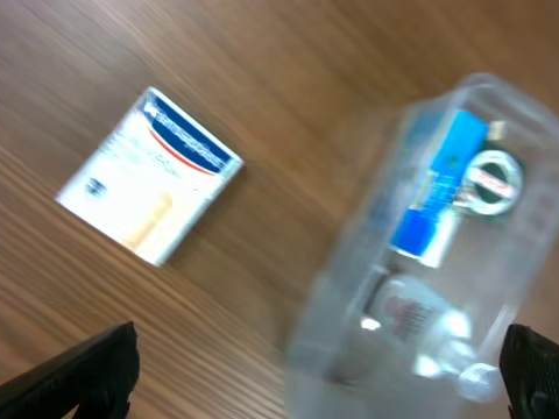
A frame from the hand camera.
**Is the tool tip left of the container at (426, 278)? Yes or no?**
yes

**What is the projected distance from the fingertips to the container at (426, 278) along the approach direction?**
I'd say 0.254 m.

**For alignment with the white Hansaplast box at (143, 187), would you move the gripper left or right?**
Easy: left.

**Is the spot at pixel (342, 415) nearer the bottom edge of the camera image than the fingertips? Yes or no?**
Yes.

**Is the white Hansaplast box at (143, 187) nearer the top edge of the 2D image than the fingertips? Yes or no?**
Yes.

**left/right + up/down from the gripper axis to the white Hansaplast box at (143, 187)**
It's 0.131 m to the left and 0.035 m down in the gripper's frame.

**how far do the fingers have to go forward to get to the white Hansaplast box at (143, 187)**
Still 0.186 m.

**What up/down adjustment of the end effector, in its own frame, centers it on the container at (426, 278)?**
For the arm to point straight at the container at (426, 278), its up/down shift in the gripper's frame is 0.166 m down.

